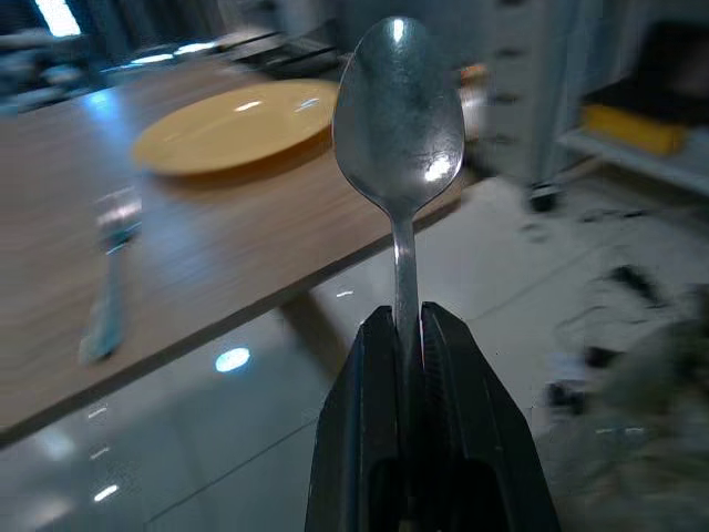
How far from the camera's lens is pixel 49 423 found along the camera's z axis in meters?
0.210

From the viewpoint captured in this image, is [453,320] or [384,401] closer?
[384,401]

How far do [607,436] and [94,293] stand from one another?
0.508 metres

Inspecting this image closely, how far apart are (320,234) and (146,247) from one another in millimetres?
120

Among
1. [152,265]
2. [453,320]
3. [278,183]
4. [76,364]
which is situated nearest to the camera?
[453,320]

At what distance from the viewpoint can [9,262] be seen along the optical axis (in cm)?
31.6

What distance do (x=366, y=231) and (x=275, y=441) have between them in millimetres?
812

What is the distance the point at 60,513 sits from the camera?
891mm

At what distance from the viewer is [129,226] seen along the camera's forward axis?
0.326m

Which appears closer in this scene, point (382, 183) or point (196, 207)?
point (382, 183)

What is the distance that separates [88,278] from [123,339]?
7.6 cm

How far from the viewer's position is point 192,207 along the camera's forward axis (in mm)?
333

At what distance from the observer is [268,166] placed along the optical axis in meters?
0.365

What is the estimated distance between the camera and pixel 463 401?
7.2 cm

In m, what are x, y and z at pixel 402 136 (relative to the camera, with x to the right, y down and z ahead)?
(0.013, -0.036, 0.128)

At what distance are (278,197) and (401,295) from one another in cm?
23.9

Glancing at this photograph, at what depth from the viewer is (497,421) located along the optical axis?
71mm

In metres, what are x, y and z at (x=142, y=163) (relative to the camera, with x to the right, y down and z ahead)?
(-0.187, -0.086, 0.390)

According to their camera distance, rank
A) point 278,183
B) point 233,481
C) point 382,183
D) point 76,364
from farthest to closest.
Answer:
point 233,481
point 278,183
point 76,364
point 382,183

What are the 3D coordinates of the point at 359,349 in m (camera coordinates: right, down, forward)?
(0.001, 0.016, 0.083)

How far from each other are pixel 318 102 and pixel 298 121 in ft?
0.112

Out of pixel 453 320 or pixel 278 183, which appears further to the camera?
pixel 278 183

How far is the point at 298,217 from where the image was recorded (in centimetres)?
30.2
